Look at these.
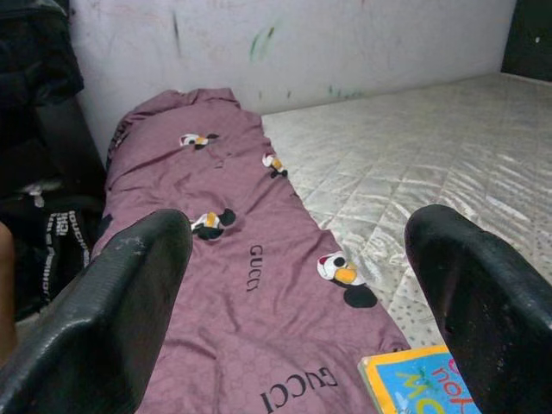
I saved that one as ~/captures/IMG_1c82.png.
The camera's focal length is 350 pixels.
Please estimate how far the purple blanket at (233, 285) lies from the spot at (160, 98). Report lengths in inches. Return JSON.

{"result_in": 36.6}

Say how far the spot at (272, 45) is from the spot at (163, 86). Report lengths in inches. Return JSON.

{"result_in": 17.4}

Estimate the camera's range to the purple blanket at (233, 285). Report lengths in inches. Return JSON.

{"result_in": 23.5}

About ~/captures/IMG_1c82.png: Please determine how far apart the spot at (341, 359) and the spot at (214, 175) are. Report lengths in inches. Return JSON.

{"result_in": 24.3}

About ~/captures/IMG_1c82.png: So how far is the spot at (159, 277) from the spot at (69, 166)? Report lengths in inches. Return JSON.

{"result_in": 45.7}

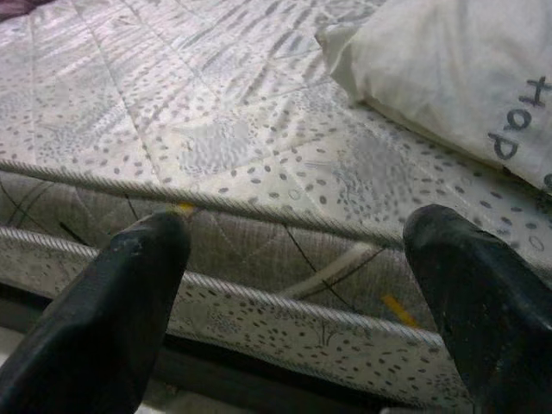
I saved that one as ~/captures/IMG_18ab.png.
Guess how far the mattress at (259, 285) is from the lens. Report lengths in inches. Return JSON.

{"result_in": 11.4}

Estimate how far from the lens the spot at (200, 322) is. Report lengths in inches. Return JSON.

{"result_in": 14.2}

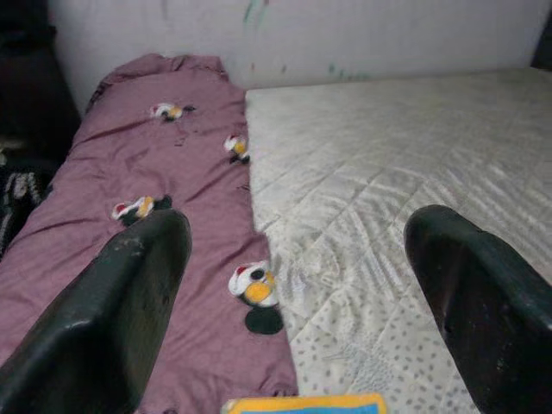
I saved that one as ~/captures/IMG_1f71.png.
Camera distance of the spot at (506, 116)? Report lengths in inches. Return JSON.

{"result_in": 42.5}

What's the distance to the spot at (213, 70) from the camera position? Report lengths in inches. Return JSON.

{"result_in": 48.0}

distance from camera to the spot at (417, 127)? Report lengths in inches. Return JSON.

{"result_in": 40.6}

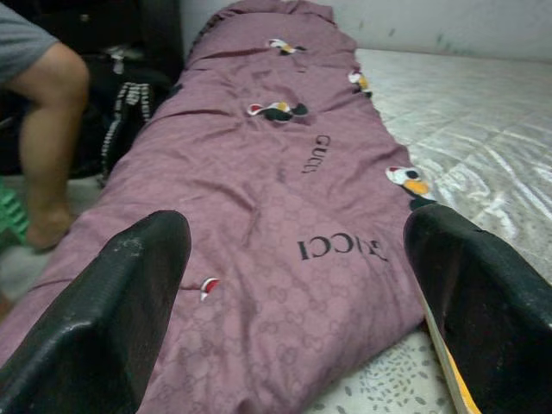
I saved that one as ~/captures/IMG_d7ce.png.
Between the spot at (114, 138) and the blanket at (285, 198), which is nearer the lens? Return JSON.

{"result": "blanket at (285, 198)"}

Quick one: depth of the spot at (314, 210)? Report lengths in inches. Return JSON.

{"result_in": 14.5}

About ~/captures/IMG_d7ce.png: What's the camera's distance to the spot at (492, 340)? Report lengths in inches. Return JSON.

{"result_in": 2.6}

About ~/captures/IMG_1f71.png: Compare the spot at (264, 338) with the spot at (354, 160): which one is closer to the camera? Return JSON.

{"result": "spot at (264, 338)"}

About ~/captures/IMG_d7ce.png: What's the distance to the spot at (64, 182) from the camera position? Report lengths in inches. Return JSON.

{"result_in": 34.8}

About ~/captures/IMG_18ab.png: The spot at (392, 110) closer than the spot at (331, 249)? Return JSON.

{"result": false}

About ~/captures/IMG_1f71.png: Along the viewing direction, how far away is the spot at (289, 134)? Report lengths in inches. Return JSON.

{"result_in": 40.1}

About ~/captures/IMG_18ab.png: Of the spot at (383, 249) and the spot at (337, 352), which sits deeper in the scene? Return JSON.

{"result": "spot at (337, 352)"}

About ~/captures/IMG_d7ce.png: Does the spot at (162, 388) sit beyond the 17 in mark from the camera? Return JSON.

{"result": false}

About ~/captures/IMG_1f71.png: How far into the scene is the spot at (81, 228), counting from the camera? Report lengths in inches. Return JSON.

{"result_in": 26.4}

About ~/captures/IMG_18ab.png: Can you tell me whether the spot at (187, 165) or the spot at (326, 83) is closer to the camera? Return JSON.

{"result": "spot at (187, 165)"}

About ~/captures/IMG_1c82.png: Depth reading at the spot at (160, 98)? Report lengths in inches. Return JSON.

{"result_in": 50.3}

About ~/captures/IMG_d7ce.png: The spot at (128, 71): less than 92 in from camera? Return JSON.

{"result": true}

